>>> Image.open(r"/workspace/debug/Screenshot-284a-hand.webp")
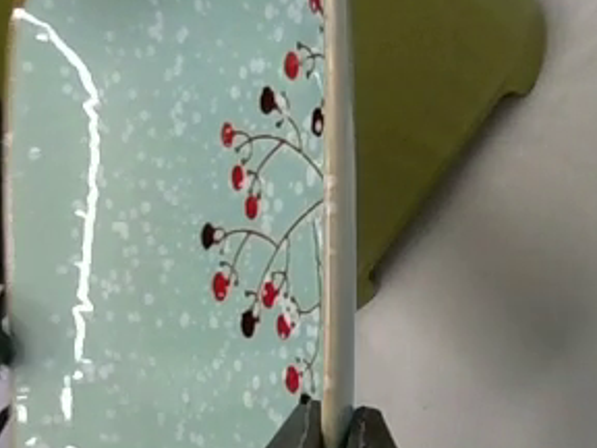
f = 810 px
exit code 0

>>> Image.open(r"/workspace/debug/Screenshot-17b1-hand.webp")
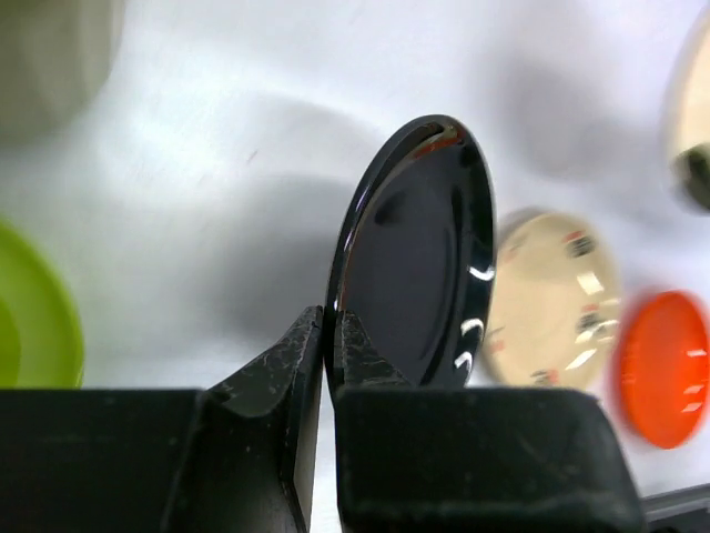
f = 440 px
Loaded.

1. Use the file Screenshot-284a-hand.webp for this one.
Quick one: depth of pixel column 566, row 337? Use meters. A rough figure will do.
0.35 metres
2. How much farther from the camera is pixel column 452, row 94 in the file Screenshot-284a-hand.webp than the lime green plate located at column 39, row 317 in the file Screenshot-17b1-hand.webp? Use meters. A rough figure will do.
0.21 metres
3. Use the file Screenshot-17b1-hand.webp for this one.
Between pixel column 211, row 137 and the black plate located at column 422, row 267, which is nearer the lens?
The black plate located at column 422, row 267
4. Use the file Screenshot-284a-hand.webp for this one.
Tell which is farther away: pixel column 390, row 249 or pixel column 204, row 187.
Pixel column 390, row 249
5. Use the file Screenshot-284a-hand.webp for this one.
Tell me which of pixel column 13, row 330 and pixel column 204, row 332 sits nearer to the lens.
Pixel column 204, row 332
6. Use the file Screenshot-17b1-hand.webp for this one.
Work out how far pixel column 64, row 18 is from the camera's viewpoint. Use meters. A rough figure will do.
0.21 metres
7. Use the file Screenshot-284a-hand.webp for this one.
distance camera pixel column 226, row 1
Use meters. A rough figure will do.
0.19 metres
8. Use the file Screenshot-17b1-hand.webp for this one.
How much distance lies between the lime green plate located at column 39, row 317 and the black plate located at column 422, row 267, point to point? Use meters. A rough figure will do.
0.17 metres
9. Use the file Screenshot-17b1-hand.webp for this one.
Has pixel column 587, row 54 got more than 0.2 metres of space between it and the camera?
Yep
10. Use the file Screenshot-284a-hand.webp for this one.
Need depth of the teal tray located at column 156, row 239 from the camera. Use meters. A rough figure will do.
0.20 metres
